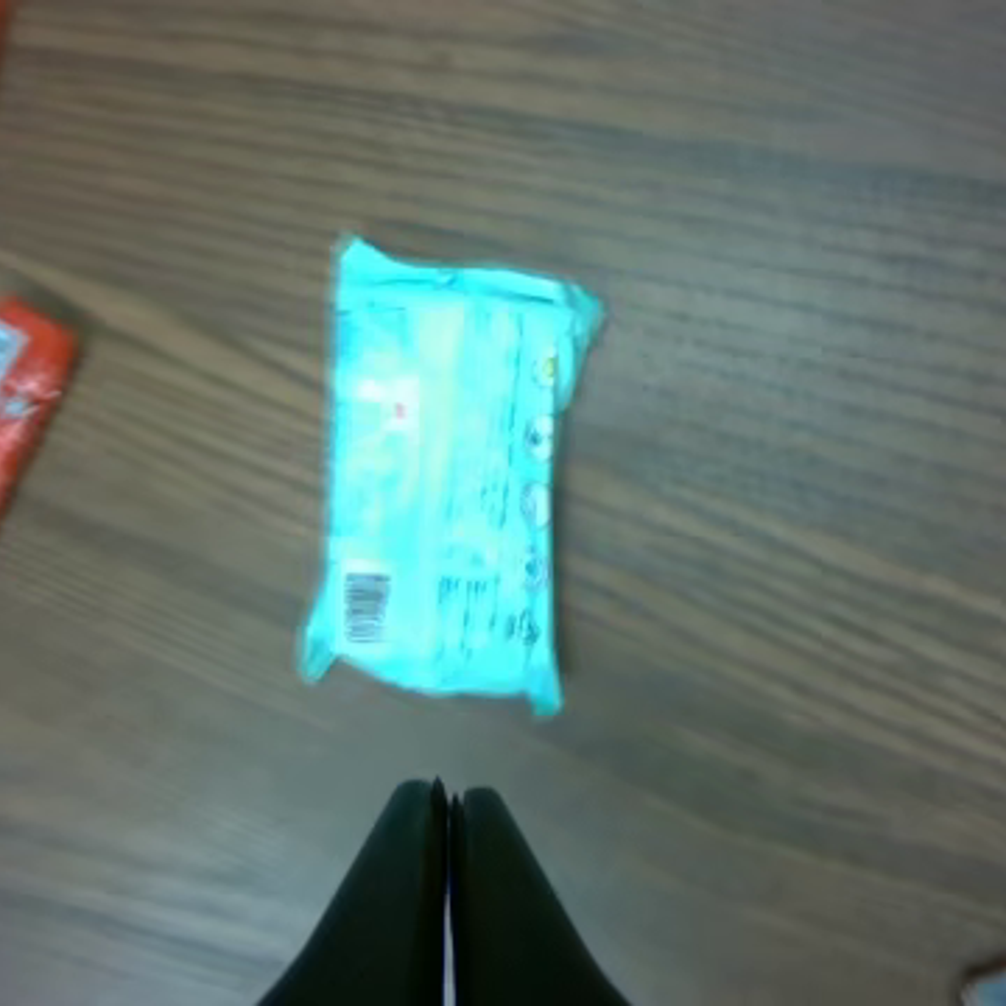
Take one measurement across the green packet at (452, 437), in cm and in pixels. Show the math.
Physical span: about 12.2 cm
Opposite edges: (425, 692), (471, 270)
Span in the image = sqrt((471 - 425)^2 + (692 - 270)^2) = 424 px
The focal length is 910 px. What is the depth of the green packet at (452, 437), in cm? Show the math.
Depth = focal length * physical span / span in the image = 910 * 12.2 / 424 = 26.2 cm
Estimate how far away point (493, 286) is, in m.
0.26
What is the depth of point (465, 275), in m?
0.26
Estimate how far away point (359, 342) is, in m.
0.26
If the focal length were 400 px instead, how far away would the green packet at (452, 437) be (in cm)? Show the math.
Depth = focal length * physical span / span in the image = 400 * 12.2 / 424 = 11.5 cm
